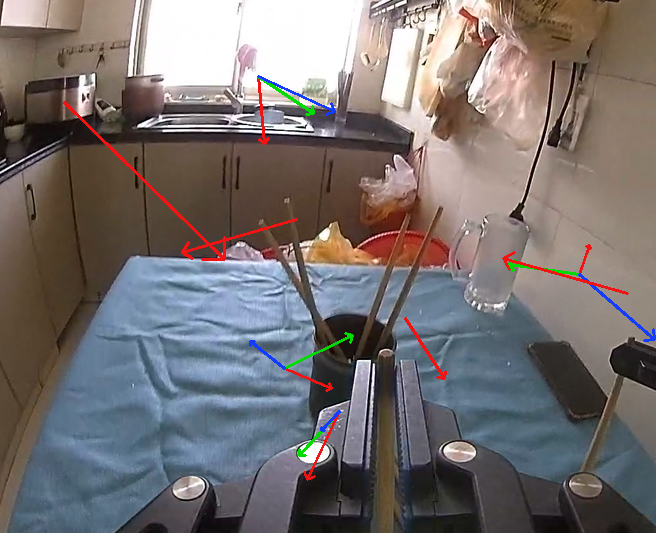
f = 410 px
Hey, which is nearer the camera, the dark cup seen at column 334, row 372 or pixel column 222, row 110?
The dark cup seen at column 334, row 372.
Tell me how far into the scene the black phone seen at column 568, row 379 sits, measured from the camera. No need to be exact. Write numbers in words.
Four hundred eighty-three millimetres.
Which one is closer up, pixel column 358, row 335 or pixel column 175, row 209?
Pixel column 358, row 335.
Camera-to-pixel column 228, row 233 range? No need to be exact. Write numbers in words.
One thousand six hundred sixty-nine millimetres.
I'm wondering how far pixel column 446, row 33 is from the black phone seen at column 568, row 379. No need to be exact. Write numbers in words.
One thousand seventy-two millimetres.
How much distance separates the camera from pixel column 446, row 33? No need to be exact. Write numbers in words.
One thousand seventy-five millimetres.
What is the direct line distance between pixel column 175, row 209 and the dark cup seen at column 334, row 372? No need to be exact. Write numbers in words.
One thousand four hundred thirteen millimetres.
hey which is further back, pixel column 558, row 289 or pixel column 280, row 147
Pixel column 280, row 147.
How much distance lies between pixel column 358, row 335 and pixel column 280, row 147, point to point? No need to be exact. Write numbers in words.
One thousand two hundred forty-seven millimetres.
